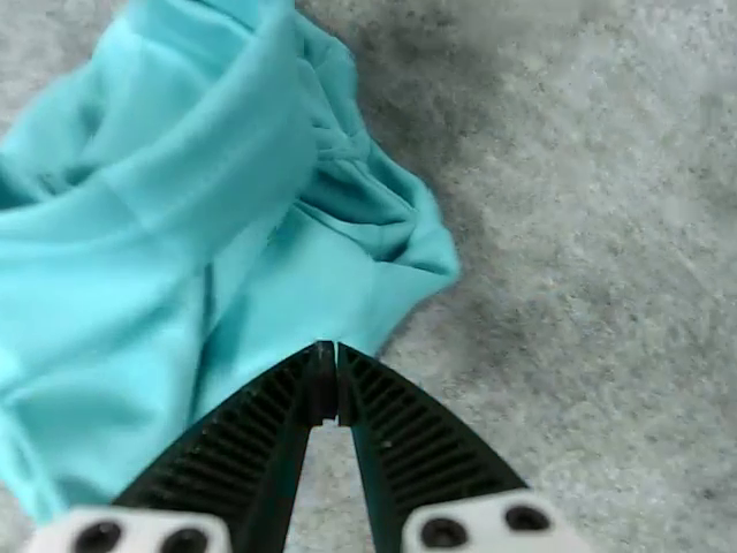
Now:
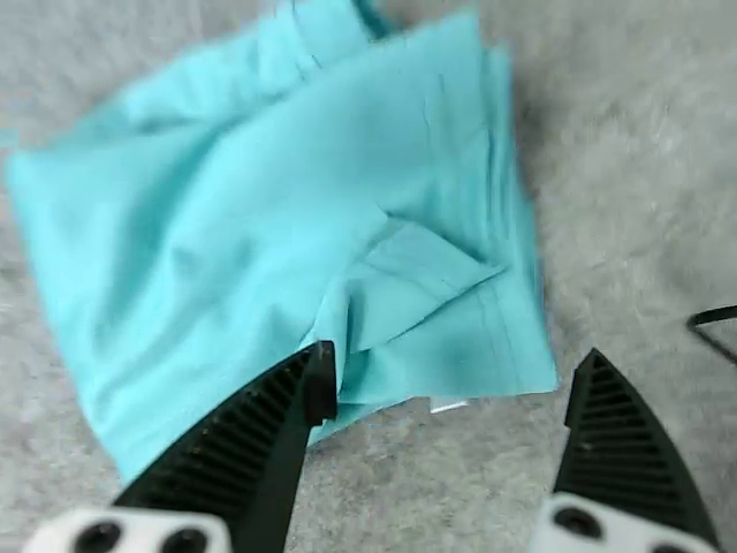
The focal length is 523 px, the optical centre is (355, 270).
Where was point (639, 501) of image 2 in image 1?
on the gripper
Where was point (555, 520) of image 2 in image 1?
on the gripper
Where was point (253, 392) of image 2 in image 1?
on the gripper
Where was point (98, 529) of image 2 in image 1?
on the gripper
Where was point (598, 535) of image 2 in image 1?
on the gripper
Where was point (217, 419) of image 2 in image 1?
on the gripper
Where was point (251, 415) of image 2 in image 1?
on the gripper
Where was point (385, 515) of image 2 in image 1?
out of view
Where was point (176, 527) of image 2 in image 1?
on the gripper
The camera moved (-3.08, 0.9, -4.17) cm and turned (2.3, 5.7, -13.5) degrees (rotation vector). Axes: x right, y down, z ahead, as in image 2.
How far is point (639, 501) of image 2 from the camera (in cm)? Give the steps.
Match in image 1: it moves with the camera, so can't triangulate
Depth ≈ 8.0 cm
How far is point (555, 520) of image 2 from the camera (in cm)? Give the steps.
Match in image 1: it moves with the camera, so can't triangulate
Depth ≈ 7.5 cm
